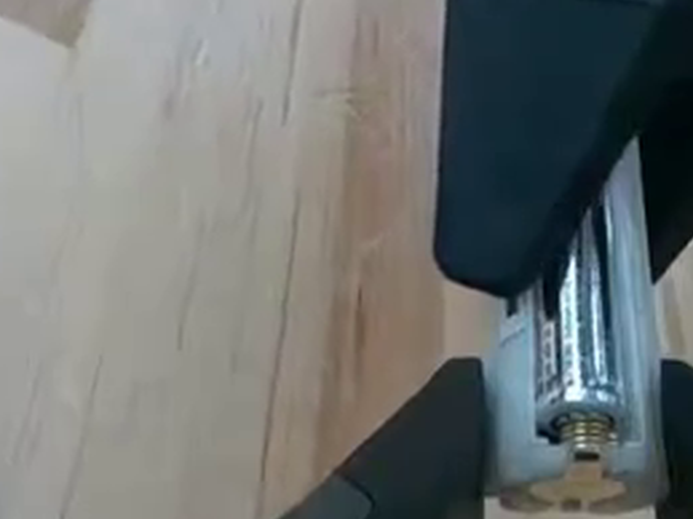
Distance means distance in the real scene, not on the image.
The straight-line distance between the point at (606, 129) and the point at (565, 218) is 1.2 cm.
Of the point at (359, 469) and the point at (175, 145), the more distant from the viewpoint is the point at (175, 145).
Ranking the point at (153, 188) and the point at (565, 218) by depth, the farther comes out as the point at (153, 188).
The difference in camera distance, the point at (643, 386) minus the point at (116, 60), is -12.1 cm.
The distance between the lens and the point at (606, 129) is 10.4 cm.
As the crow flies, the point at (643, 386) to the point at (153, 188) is 13.5 cm.
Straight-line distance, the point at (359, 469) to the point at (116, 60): 15.9 cm.
